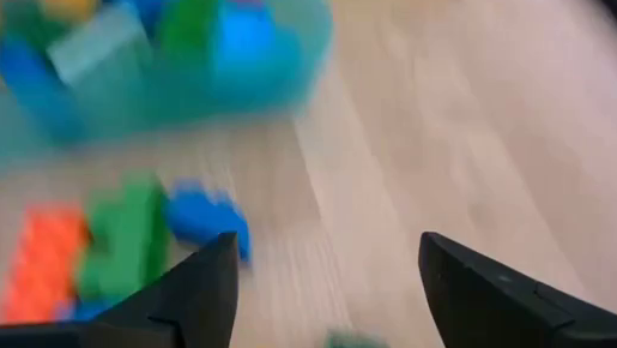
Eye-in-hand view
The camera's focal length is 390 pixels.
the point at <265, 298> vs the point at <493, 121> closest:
the point at <265, 298>
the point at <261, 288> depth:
211 mm
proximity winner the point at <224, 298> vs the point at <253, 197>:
the point at <224, 298>
